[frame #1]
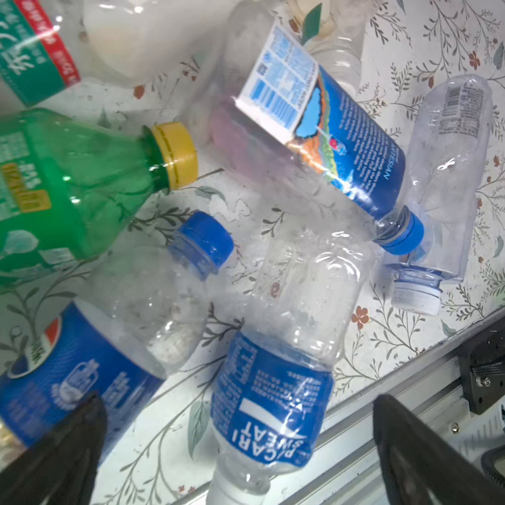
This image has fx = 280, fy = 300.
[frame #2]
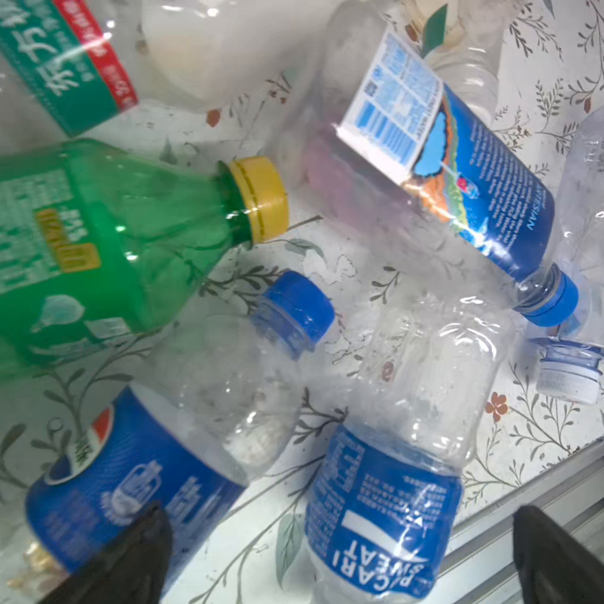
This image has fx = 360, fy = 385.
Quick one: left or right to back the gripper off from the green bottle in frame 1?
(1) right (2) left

(1)

